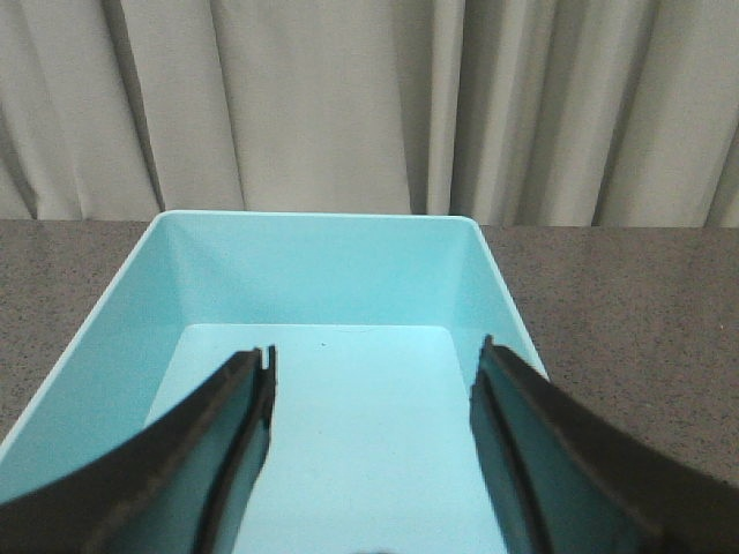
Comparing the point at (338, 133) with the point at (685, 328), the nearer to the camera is the point at (685, 328).
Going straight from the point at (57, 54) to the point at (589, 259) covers 56.6cm.
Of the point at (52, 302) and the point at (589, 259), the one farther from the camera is the point at (589, 259).
